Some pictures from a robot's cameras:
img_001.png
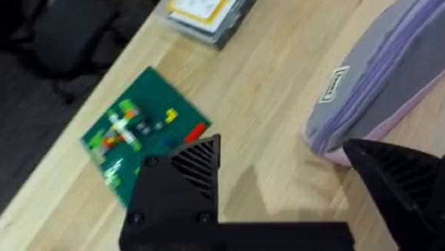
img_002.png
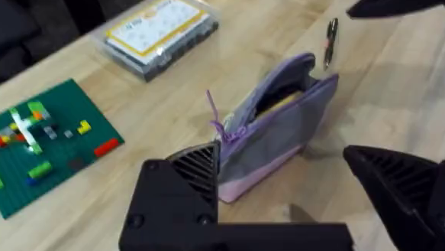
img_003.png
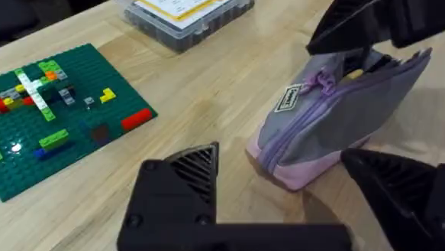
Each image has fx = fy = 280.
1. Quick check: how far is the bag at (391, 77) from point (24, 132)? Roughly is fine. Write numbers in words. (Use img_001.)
Two hundred fifteen centimetres
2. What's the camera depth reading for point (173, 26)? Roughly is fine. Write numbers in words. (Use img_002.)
Forty-eight centimetres
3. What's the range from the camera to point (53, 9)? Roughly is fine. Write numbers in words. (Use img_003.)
One hundred eighty-four centimetres
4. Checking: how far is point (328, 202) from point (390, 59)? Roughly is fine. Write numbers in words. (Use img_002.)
Thirty-two centimetres
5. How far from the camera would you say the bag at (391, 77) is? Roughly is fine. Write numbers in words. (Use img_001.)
Twenty-five centimetres
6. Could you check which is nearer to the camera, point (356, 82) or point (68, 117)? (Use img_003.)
Point (356, 82)
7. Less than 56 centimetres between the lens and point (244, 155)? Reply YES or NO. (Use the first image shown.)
YES
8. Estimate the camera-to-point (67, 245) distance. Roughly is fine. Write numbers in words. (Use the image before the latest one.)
Thirty-one centimetres
